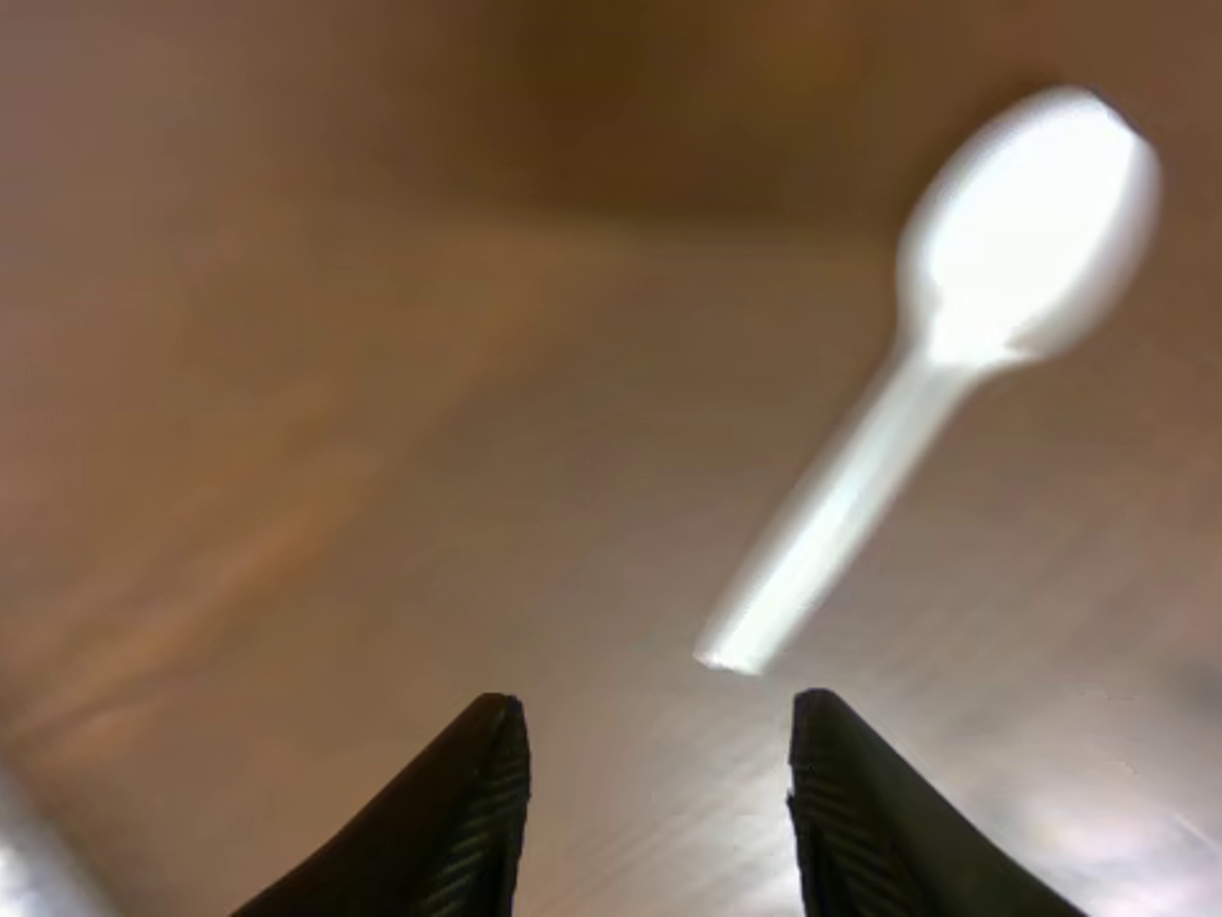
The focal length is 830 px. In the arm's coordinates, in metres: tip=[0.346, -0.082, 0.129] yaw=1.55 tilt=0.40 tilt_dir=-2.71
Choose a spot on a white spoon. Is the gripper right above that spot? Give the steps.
White spoon: pixel (1034, 217)
Where the gripper would land: (738, 547)
Gap right in the image: about 0.074 m
Gap up in the image: about 0.089 m
Image right, in the arm's axes = (cos(yaw), sin(yaw)) = (cos(1.55), sin(1.55)) = (0.021, 1.000)
Image up, in the arm's axes = (-sin(yaw), cos(yaw)) = (-1.000, 0.021)
Move = gap right * image right + gap up * image up = 0.074 * (0.021, 1.000) + 0.089 * (-1.000, 0.021) = (-0.087, 0.076) m
New position = tip + move = (0.346, -0.082) + (-0.087, 0.076) = (0.259, -0.006) m
Length of the move = sqrt((-0.087)^2 + 0.076^2) = 0.116 m
Lined up (within 0.02 m)? 0.116 >= 0.02, so no
